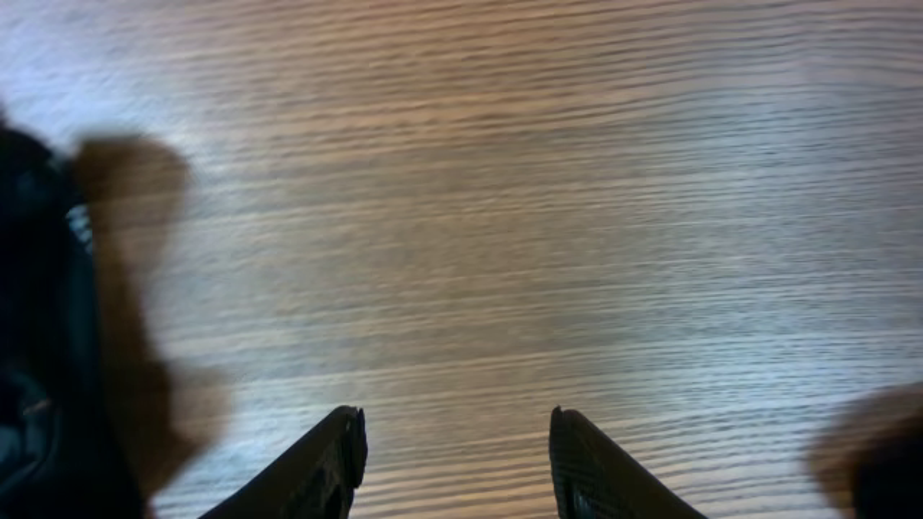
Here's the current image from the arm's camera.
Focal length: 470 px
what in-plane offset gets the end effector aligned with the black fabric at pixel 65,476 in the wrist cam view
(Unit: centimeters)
13.5cm left / 6.4cm down.

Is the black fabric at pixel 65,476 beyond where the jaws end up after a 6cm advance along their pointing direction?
No.

